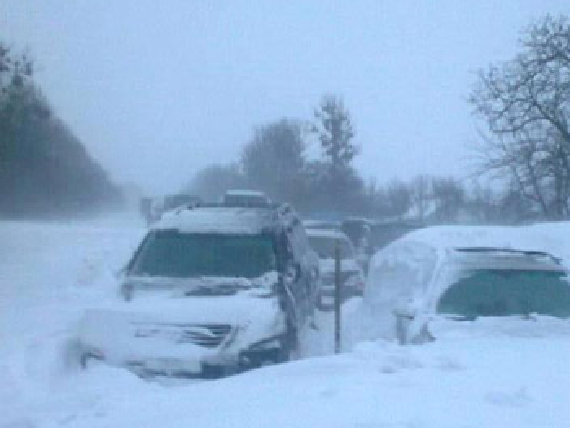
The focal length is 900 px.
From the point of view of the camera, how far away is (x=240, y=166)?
19275mm

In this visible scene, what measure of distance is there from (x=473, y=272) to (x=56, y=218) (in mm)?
11042

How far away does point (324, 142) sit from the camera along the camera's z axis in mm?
15713

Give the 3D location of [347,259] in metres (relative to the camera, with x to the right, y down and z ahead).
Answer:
(1.02, 0.75, 14.59)

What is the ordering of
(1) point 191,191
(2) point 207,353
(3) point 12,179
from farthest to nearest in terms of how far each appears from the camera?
(1) point 191,191 > (3) point 12,179 > (2) point 207,353

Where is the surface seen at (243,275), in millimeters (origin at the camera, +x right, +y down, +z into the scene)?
(-425, 640, 9261)

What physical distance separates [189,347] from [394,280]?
340 cm

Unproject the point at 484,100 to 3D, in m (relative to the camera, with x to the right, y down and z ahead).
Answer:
(4.16, -2.38, 18.57)

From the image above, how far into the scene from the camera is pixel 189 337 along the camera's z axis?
25.1 feet

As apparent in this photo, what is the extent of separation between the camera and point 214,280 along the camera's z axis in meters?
9.02

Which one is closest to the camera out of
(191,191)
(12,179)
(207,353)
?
(207,353)

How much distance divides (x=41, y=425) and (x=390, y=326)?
4.90m

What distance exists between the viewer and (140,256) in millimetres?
9628

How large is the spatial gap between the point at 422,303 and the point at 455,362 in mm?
2535

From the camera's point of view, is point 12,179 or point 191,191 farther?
point 191,191

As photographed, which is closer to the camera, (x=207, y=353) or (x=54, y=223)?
(x=207, y=353)

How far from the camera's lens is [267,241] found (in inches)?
380

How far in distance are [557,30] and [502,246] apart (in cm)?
1097

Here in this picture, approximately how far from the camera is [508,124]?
62.6 ft

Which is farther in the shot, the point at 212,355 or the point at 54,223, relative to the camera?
the point at 54,223

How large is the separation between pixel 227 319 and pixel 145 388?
1.51 metres

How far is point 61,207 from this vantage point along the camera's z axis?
55.8 feet

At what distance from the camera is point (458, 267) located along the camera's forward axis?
8.14m
